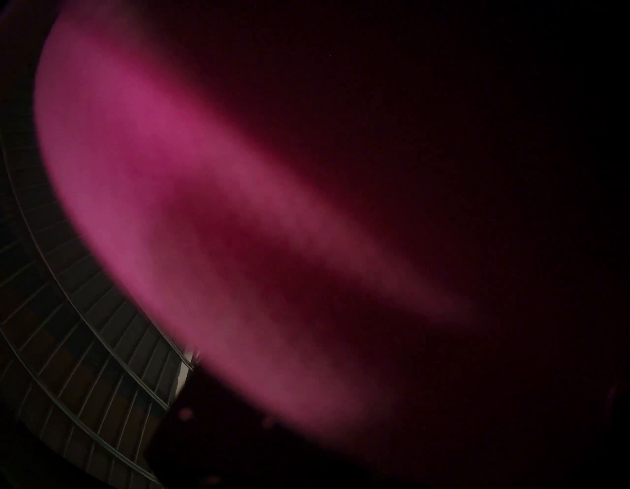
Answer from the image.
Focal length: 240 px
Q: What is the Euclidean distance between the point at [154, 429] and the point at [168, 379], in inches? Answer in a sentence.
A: The real-world distance between the point at [154, 429] and the point at [168, 379] is approximately 2.5 in.
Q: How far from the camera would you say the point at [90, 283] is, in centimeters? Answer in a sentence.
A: The z-distance from the camera to the point at [90, 283] is 18.8 cm.
